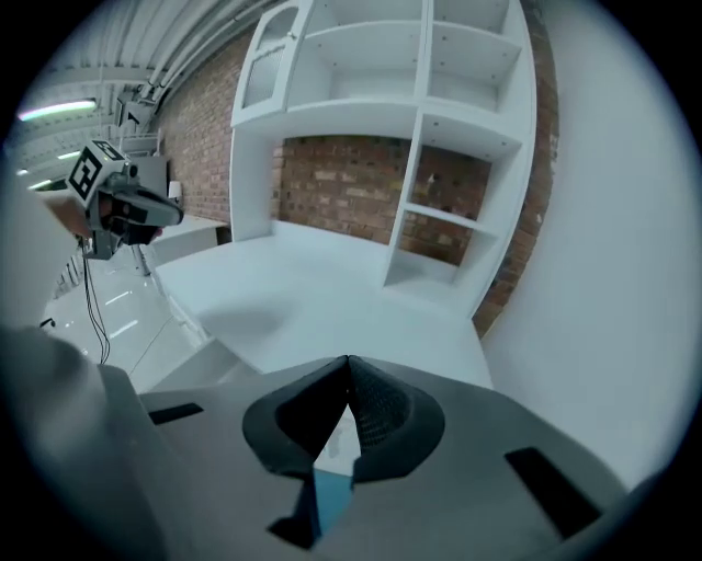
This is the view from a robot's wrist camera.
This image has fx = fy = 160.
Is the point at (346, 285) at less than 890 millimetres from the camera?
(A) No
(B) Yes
(B) Yes

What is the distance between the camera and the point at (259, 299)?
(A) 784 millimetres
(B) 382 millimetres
(B) 382 millimetres

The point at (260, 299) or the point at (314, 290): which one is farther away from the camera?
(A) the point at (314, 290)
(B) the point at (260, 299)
(A) the point at (314, 290)

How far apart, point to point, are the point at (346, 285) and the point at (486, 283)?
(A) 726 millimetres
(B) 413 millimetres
(B) 413 millimetres

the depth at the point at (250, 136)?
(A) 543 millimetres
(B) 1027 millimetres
(A) 543 millimetres

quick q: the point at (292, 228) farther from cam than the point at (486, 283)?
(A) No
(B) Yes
(B) Yes

